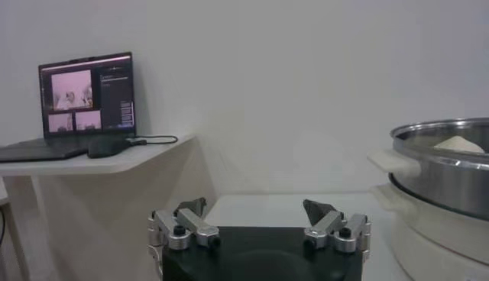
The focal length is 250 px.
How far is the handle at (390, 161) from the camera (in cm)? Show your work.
Physical span ~ 7.5 cm
Endpoints: (372, 154), (419, 174)
Span in the image = sqrt((419 - 372)**2 + (174 - 154)**2) = 51 px
Distance = focal length * physical span / span in the image = 250 * 7.5 / 51 = 36.8 cm
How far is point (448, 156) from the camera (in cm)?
29.3
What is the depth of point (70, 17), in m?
0.802
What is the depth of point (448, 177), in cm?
29.8
